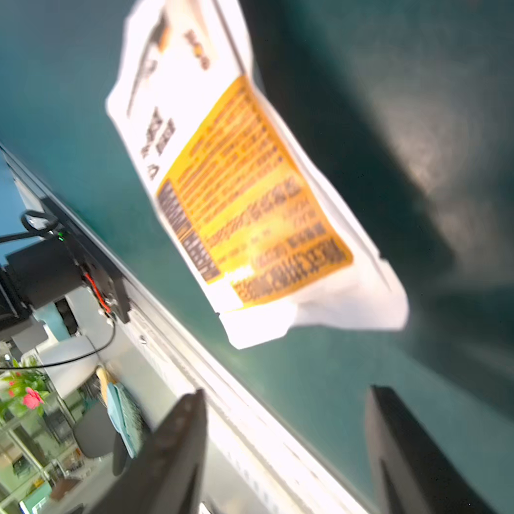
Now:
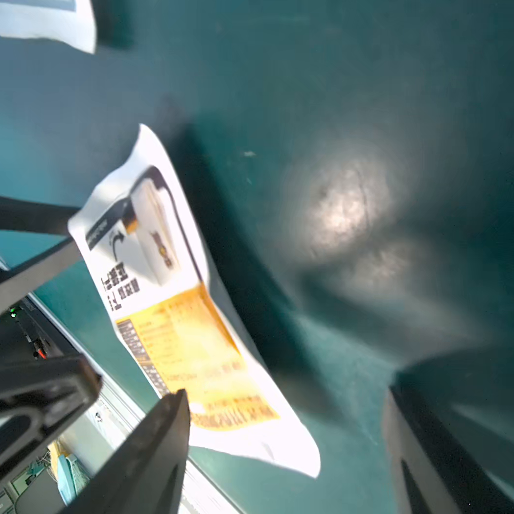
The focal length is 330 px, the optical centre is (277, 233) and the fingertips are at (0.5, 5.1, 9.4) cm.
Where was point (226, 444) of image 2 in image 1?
[277, 320]
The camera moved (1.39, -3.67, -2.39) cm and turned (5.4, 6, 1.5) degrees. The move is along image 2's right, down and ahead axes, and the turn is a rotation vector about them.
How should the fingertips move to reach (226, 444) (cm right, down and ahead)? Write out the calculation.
Same point in image 1: (277, 320)
Lens distortion: small, but non-square pixels can throw off triangulation
Depth by eye ≈ 14.0 cm
Right of the camera ≈ -2.2 cm
Down from the camera ≈ 8.4 cm
Offset = (right, down, depth) - fingertips = (-2.2, 8.4, 14.0) - (0.5, 5.1, 9.4) = (-2.7, 3.3, 4.6) cm
Between the fingers? no
